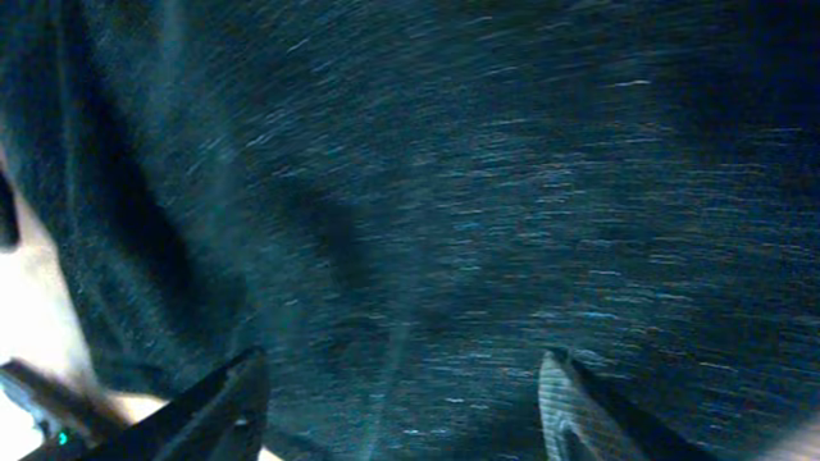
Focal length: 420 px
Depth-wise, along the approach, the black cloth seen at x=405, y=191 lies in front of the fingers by 0.114 metres.
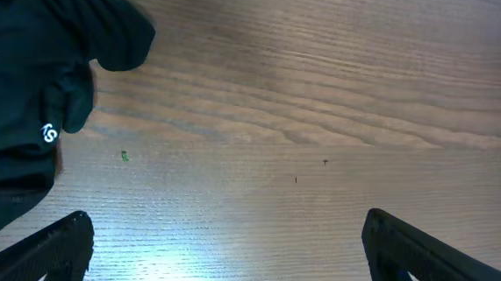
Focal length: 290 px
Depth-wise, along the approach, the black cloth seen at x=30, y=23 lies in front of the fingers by 0.109 metres.
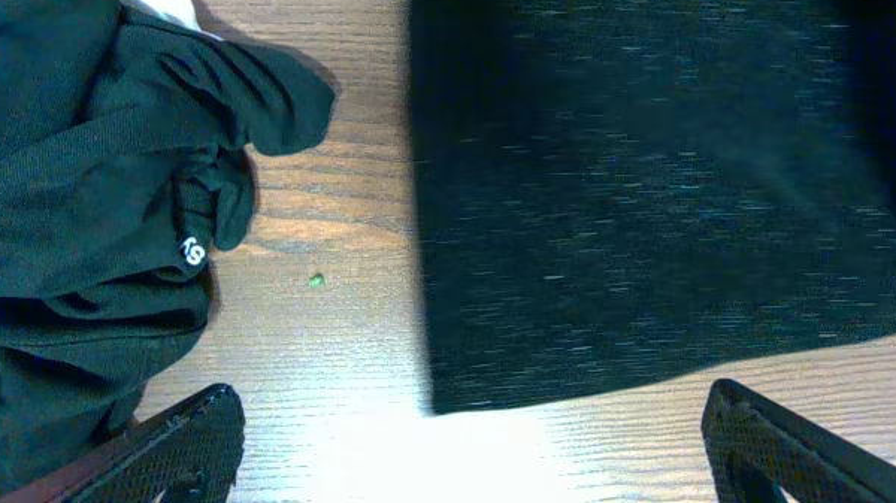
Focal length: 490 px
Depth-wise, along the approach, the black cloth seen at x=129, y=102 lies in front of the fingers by 0.146 metres.
